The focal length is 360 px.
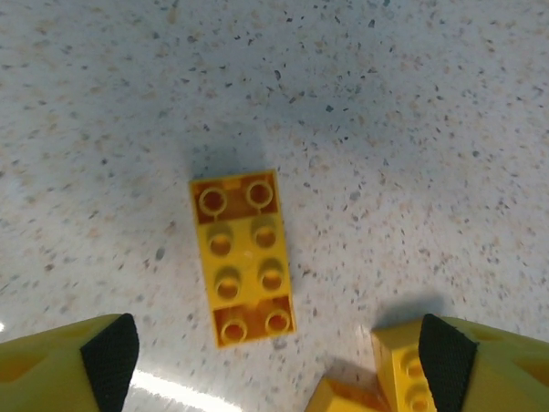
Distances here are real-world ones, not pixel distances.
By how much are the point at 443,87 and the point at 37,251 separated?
18.2cm

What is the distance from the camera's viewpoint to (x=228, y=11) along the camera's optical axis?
0.453 ft

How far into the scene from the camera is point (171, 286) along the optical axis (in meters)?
0.145

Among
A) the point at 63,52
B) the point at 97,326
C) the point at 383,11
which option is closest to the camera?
the point at 97,326

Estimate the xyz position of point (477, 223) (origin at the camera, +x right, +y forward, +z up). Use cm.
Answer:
(9.7, 16.9, -0.9)

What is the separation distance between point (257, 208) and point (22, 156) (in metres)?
0.089

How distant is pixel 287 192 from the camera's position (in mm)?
150

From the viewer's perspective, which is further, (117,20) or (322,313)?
(322,313)

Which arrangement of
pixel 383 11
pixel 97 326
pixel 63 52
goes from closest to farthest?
pixel 97 326
pixel 63 52
pixel 383 11

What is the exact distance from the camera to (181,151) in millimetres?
140

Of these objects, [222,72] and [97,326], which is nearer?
[97,326]

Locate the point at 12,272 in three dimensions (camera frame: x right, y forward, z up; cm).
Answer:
(-9.9, 13.3, -2.5)

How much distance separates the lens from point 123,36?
132 millimetres

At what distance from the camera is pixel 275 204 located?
13.0 cm

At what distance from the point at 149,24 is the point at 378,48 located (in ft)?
0.309

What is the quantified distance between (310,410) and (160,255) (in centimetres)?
9.5

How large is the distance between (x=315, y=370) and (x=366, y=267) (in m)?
0.052

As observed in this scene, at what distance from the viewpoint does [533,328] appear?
0.594ft

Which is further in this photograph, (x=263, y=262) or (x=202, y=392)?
(x=202, y=392)

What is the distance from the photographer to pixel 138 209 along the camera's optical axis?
0.457 ft

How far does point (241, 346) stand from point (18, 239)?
9.7 cm

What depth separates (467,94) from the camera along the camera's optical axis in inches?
6.33

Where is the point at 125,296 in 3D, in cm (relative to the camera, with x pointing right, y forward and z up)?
(-6.0, 14.2, -3.6)
